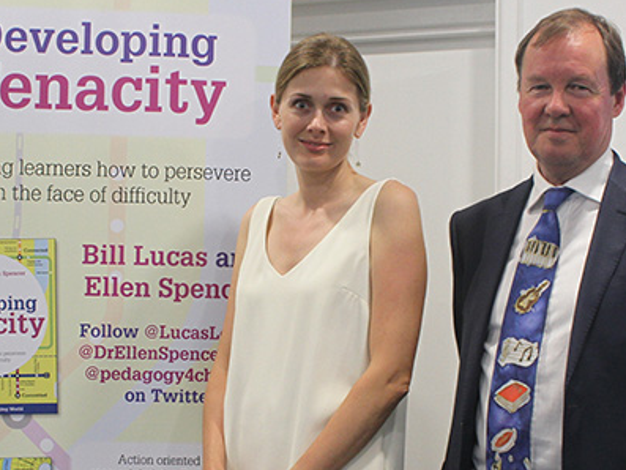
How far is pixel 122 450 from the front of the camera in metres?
1.94

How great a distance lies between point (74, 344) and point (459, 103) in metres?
1.36

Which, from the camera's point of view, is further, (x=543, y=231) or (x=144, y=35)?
(x=144, y=35)

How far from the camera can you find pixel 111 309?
1.95 meters

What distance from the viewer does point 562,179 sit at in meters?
1.44

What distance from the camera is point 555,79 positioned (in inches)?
53.8

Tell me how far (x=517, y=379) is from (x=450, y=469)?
25cm

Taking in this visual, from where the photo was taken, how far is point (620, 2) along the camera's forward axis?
220 cm

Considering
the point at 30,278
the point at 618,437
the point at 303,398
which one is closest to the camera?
the point at 618,437

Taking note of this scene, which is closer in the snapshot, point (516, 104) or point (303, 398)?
point (303, 398)

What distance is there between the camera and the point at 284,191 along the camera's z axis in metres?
1.97

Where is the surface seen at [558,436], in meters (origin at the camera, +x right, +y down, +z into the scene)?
(0.40, 0.33, 1.31)

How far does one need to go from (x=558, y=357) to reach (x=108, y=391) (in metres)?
1.10

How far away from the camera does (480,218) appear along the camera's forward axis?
161 centimetres

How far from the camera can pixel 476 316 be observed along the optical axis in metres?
1.48

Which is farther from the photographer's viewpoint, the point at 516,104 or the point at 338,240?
the point at 516,104

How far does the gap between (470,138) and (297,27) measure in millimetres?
683

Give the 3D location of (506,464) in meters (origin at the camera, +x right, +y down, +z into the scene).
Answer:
(0.33, 0.38, 1.35)

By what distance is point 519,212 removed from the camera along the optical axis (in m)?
1.52

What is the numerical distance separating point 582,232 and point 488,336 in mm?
255

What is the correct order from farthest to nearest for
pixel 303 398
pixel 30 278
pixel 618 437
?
pixel 30 278, pixel 303 398, pixel 618 437

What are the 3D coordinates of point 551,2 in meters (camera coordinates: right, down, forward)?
(0.66, -0.65, 2.25)

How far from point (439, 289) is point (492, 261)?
1.06 m
